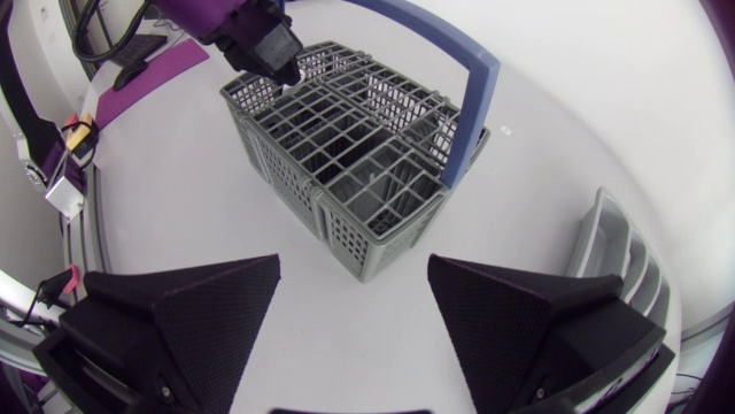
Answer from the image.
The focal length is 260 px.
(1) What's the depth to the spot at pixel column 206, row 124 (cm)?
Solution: 36.3 cm
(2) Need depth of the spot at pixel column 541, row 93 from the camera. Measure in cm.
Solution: 48.2 cm
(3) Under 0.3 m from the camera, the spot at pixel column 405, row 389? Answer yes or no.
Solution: yes
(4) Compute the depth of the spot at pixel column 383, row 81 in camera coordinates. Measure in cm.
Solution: 23.3 cm
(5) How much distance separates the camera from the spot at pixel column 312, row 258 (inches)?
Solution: 10.3 in
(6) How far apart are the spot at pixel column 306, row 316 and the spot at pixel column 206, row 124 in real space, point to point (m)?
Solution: 0.331 m
